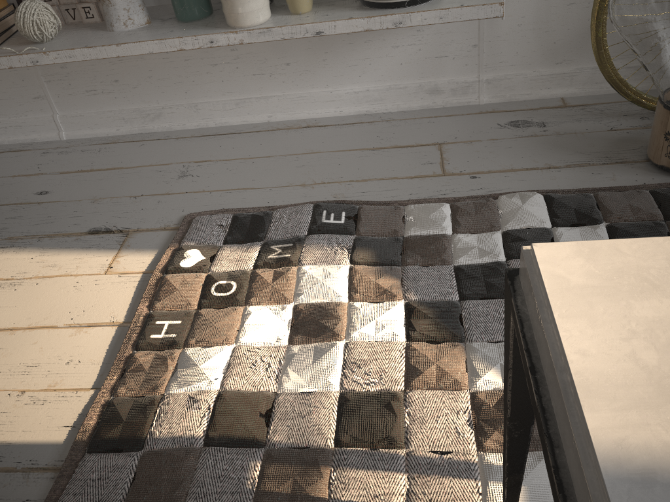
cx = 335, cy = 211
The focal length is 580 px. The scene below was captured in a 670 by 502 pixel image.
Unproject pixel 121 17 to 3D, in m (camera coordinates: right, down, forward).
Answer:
(-0.55, -0.50, 1.50)

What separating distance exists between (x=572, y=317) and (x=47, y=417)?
0.97m

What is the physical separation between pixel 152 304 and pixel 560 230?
0.87 m

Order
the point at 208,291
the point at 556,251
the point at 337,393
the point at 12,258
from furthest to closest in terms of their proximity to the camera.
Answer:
the point at 12,258, the point at 208,291, the point at 337,393, the point at 556,251

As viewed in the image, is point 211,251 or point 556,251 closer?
point 556,251

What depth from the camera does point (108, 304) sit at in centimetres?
125

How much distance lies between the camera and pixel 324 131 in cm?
175

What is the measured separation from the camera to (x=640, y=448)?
33cm

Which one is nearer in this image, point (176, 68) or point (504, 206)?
point (504, 206)

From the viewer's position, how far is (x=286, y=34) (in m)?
1.39

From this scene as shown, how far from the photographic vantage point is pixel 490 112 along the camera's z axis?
171 centimetres

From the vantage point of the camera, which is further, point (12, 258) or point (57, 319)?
point (12, 258)

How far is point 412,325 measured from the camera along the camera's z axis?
3.48 feet

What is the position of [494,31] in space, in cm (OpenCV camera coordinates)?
(45, -51, 165)

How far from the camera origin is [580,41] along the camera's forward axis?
1647mm

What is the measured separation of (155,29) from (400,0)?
24.9 inches

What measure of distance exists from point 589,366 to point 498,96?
148 centimetres

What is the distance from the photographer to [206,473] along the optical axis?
2.88ft

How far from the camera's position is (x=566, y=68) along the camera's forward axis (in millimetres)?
1696

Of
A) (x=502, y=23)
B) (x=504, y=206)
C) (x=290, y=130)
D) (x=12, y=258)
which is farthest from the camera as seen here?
(x=290, y=130)

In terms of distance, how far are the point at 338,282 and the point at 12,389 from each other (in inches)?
25.8

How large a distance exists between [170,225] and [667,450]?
1287mm

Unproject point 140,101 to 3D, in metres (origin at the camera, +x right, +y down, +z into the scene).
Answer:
(-0.63, -0.35, 1.87)
